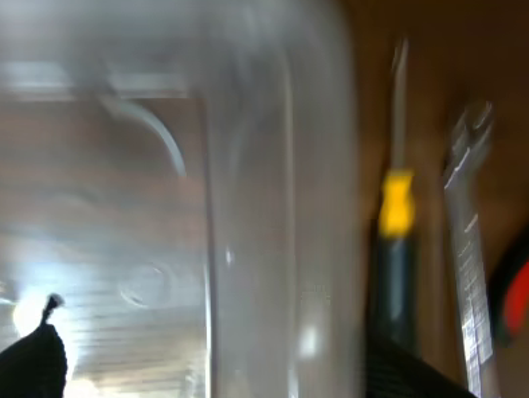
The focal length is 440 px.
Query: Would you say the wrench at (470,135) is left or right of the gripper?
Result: Right, judging by the image.
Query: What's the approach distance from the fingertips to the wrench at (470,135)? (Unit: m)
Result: 0.115 m along the approach axis.
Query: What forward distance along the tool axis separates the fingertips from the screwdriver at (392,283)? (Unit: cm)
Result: Approx. 7.9 cm.
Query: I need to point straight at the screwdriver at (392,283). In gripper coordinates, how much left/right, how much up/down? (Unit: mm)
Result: The gripper should go 79 mm right and 35 mm down.
